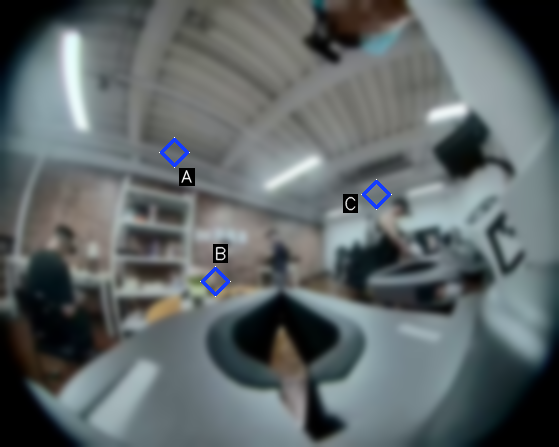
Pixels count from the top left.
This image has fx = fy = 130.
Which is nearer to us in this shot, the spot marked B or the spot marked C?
the spot marked B
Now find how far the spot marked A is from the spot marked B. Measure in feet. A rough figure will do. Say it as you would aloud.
eight feet
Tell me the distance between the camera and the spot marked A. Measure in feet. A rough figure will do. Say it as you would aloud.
six feet
